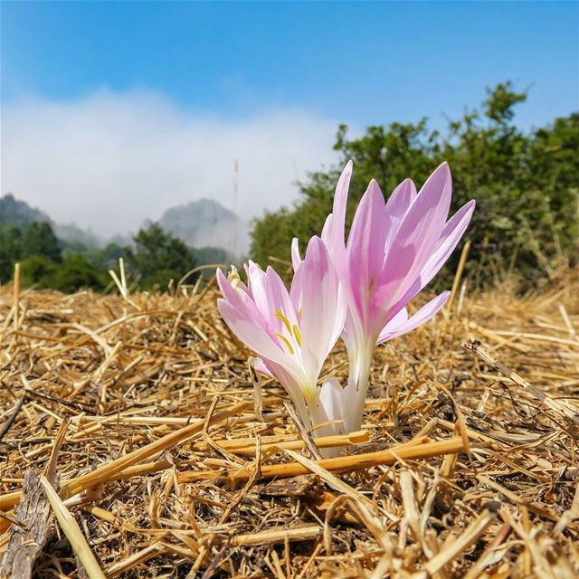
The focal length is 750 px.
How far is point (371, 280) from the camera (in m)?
0.268
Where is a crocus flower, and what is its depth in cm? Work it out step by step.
Location: (388, 266)
Edges: (346, 429), (441, 165)
Size in pixels = √((441 − 346)² + (429 − 165)²) = 281 px
True size ≈ 10.1 cm
Distance = focal length × true size / size in pixels = 750 × 10.1 / 281 = 27.0 cm
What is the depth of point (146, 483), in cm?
28.9
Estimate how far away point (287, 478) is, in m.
0.269
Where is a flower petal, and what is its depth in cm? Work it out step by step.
Location: (415, 239)
Edges: (383, 309), (448, 168)
Size in pixels = √((448 − 383)² + (309 − 168)²) = 155 px
True size ≈ 5.5 cm
Distance = focal length × true size / size in pixels = 750 × 5.5 / 155 = 26.6 cm
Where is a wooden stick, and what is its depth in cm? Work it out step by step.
Location: (336, 462)
Edges: (179, 481), (461, 446)
Size in pixels = √((461 − 179)² + (481 − 446)²) = 284 px
True size ≈ 9.7 cm
Distance = focal length × true size / size in pixels = 750 × 9.7 / 284 = 25.6 cm
